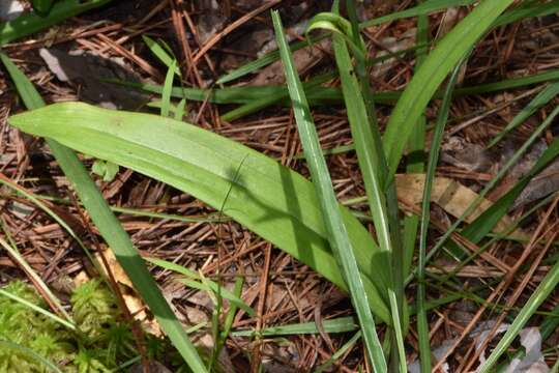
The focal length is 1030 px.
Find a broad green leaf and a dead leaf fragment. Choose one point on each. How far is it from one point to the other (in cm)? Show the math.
Broad green leaf: at (214, 177), depth: about 34.1 cm
Dead leaf fragment: at (447, 198), depth: about 39.0 cm
Gap in the image plane: about 8.5 cm
Depth gap = 39.0 - 34.1 = 4.9 cm
Total distance = sqrt(gap in the image plane^2 + depth gap^2) = sqrt(8.5^2 + 4.9^2) = 9.8 cm
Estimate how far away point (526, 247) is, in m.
0.38
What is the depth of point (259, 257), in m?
0.39
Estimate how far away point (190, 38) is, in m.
0.43
